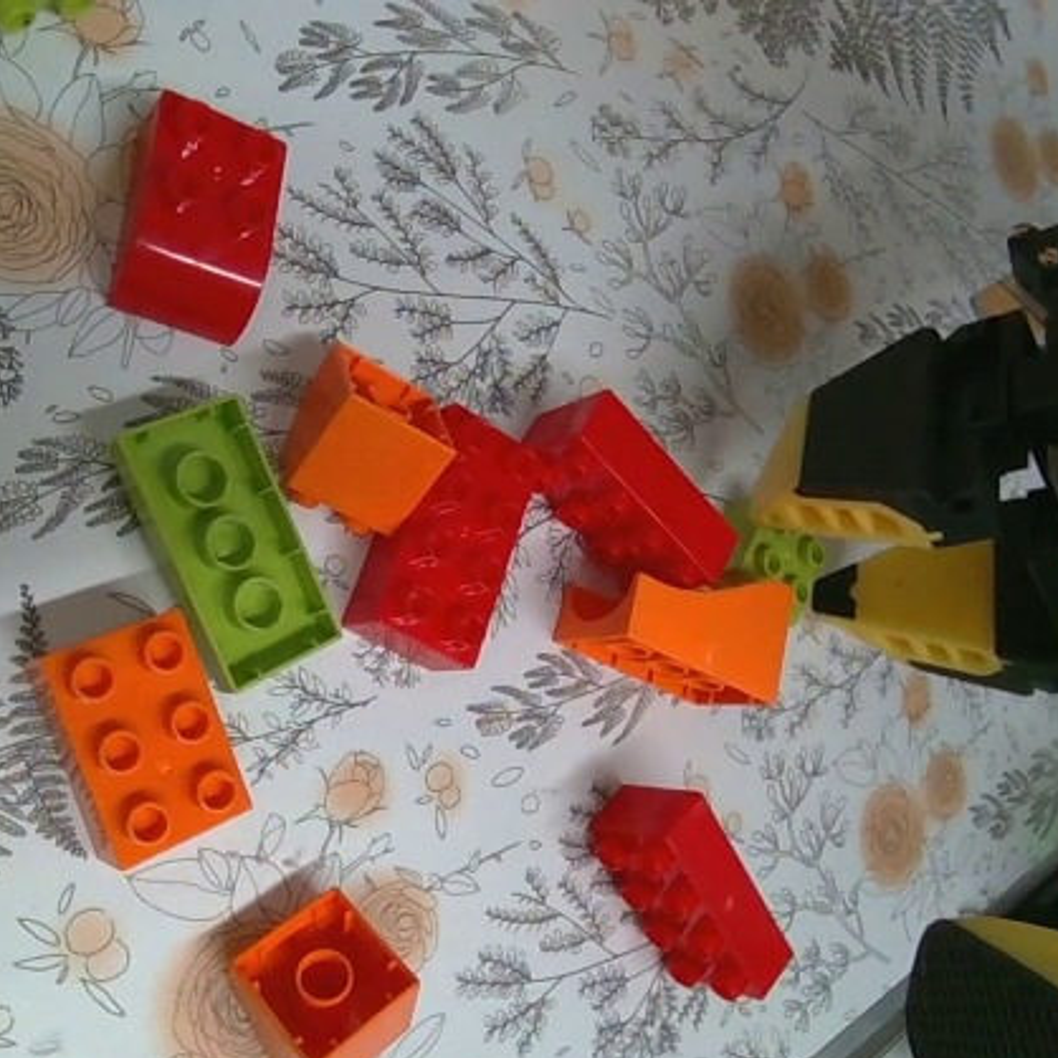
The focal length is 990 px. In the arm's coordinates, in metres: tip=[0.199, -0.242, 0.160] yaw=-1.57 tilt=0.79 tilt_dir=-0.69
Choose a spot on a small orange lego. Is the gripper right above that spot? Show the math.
Small orange lego: at (325, 988)
Going straight down, the gripper lands at: (64, 841)
Offset right in the picture ≈ 0.054 m
Offset up in the picture ≈ -0.035 m
Picture right, in the arm's axes = (cos(yaw), sin(yaw)) = (cos(-1.57), sin(-1.57)) = (0.001, -1.000)
Picture up, in the arm's axes = (-sin(yaw), cos(yaw)) = (1.000, 0.001)
Move = offset right × picture right + offset up × picture up = 0.054 × (0.001, -1.000) + (-0.035) × (1.000, 0.001) = (-0.035, -0.054) m
New position = tip + move = (0.199, -0.242) + (-0.035, -0.054) = (0.164, -0.296) m
Distance to move = √((-0.035)² + (-0.054)²) = 0.064 m
Lined up (within 0.02 m)? 0.064 ≥ 0.02, so no
